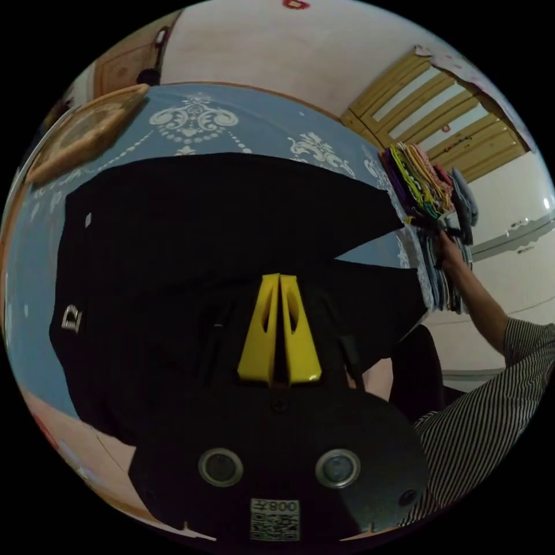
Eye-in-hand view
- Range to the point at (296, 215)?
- About 33.3 centimetres
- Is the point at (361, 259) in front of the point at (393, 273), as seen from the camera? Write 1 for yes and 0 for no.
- 1
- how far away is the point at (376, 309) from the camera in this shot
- About 39.1 centimetres
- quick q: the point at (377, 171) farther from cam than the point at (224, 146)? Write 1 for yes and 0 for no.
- 1
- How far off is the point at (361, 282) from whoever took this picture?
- About 38.2 centimetres
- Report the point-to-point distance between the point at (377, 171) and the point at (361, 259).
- About 64.6 centimetres
